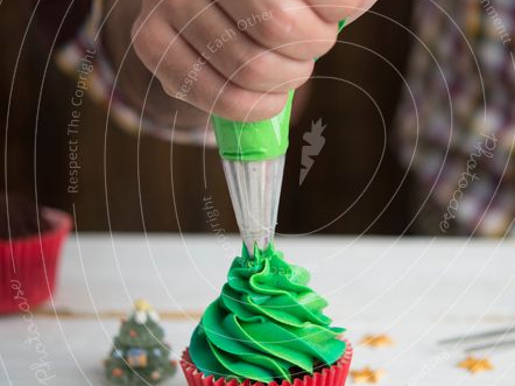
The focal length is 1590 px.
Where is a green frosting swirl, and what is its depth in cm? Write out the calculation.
Location: (265, 323)
Opposite edges: (190, 339), (324, 314)
Size in the image = √((324 - 190)² + (339 - 314)²) = 136 px
True size ≈ 5.5 cm
Depth = focal length × true size / size in the image = 1590 × 5.5 / 136 = 64.3 cm
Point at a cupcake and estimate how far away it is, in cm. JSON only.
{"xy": [266, 366], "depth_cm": 63.2}
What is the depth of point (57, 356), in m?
0.741
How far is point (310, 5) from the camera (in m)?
0.569
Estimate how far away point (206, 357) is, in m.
0.643
